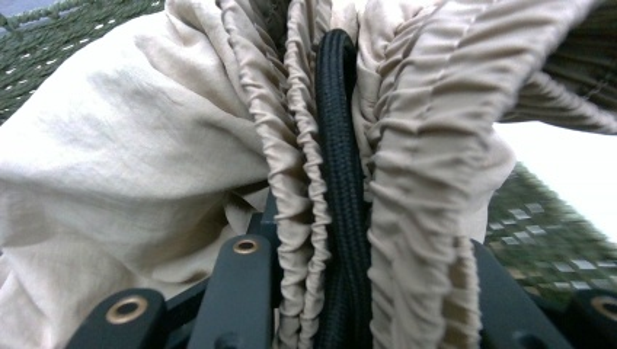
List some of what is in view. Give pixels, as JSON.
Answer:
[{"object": "black drawstring", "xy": [338, 146]}, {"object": "bunched waistband", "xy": [297, 218]}]

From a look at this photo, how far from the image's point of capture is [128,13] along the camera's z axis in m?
0.31
